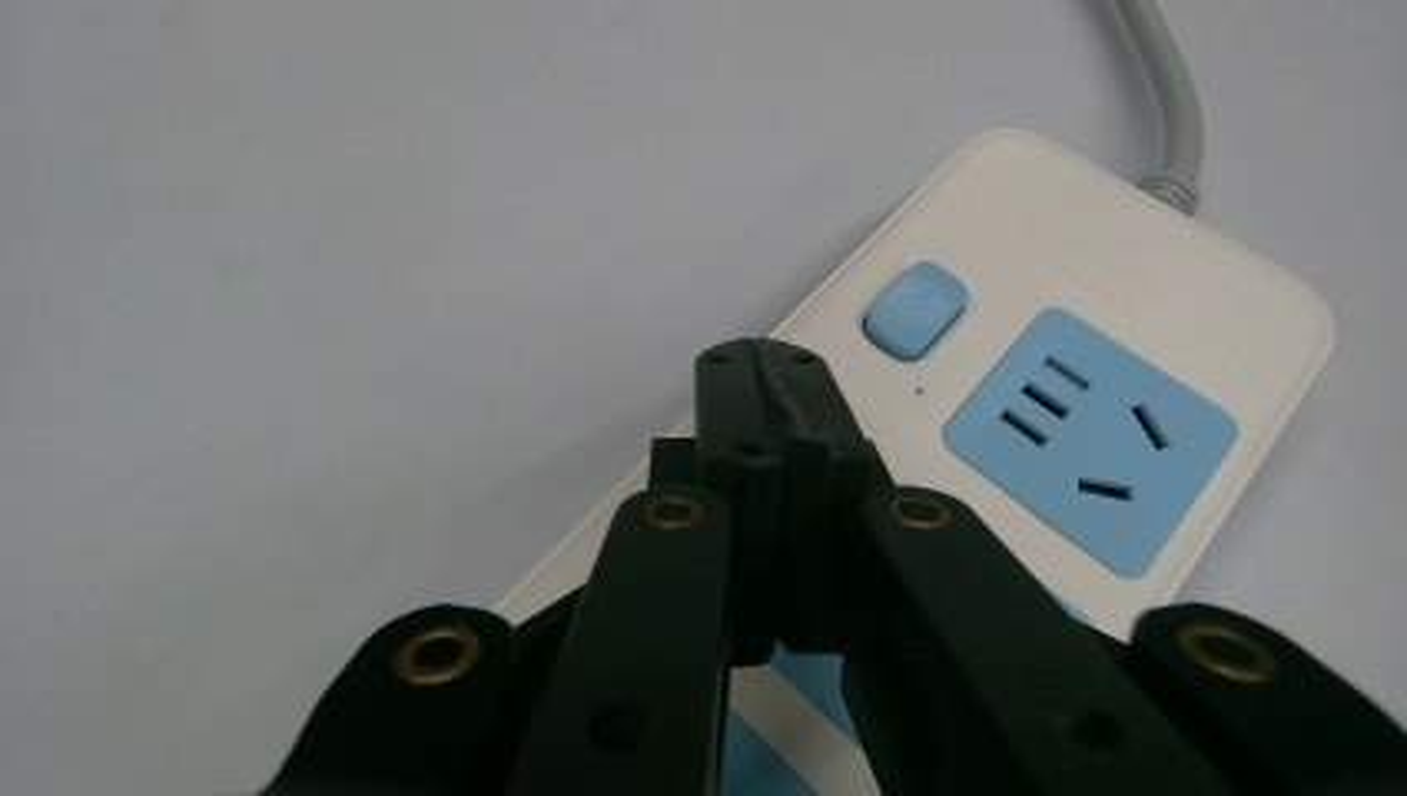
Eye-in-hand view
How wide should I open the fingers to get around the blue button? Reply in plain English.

About 1.1 centimeters, judging by the image.

